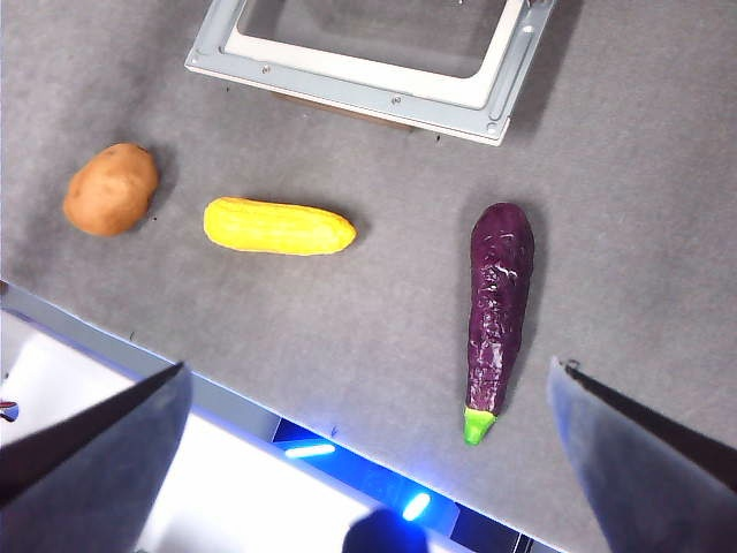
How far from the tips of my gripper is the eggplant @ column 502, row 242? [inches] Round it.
9 inches
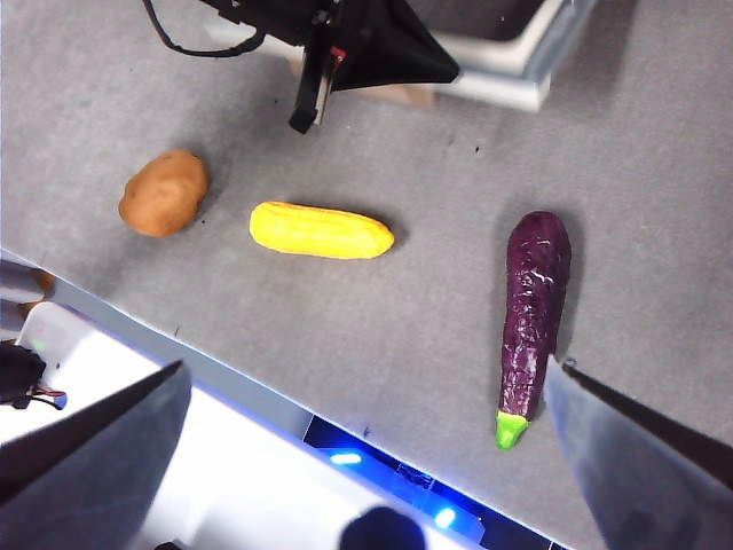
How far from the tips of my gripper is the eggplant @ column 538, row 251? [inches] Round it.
10 inches
